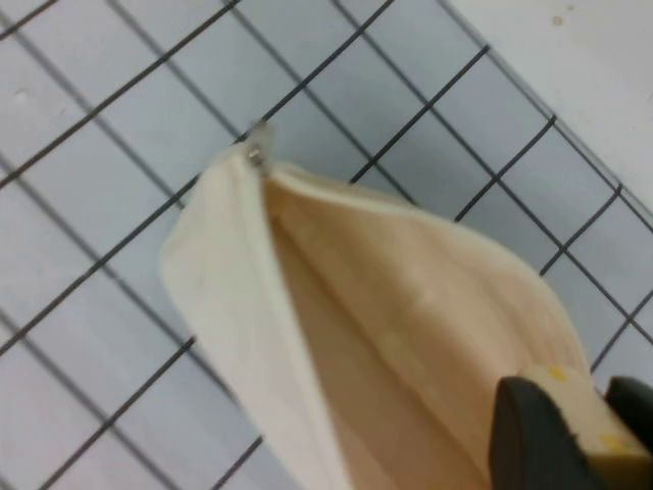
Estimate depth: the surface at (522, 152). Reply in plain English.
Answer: The distance from the camera to the surface at (522, 152) is 13 in.
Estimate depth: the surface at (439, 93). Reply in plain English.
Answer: The distance from the camera to the surface at (439, 93) is 13 in.
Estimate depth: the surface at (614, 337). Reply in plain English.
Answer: The distance from the camera to the surface at (614, 337) is 13 in.
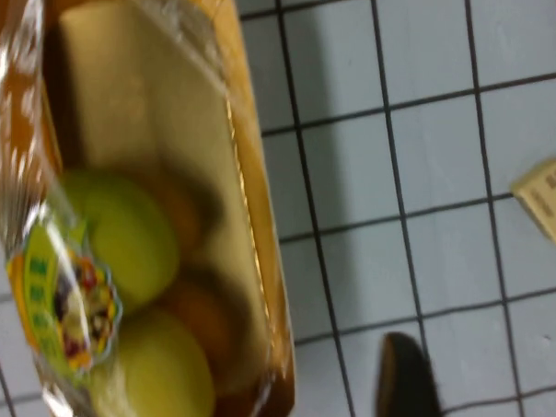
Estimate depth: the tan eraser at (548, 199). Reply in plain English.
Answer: The distance from the camera to the tan eraser at (548, 199) is 11 in.
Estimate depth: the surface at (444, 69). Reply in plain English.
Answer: The distance from the camera to the surface at (444, 69) is 11 in.
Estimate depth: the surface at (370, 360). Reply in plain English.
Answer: The distance from the camera to the surface at (370, 360) is 11 in.
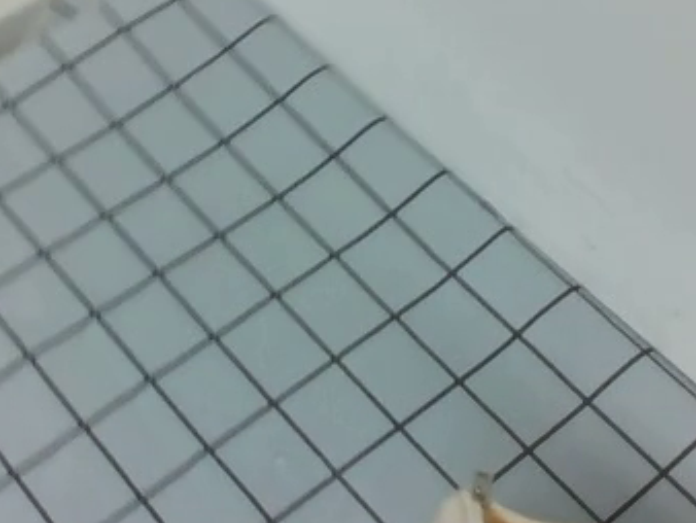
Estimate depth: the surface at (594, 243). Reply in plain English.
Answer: The distance from the camera to the surface at (594, 243) is 23 in.
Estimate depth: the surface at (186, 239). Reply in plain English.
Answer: The distance from the camera to the surface at (186, 239) is 25 in.
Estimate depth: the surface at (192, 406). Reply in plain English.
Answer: The distance from the camera to the surface at (192, 406) is 23 in.
